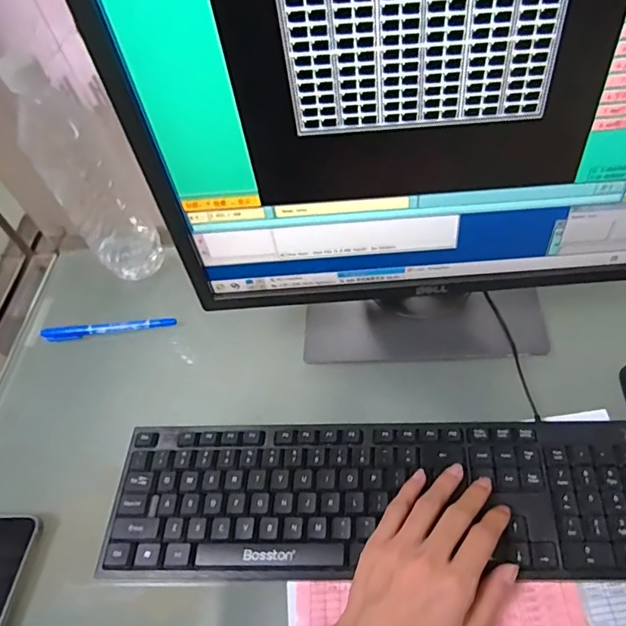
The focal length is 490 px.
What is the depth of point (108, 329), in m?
0.518
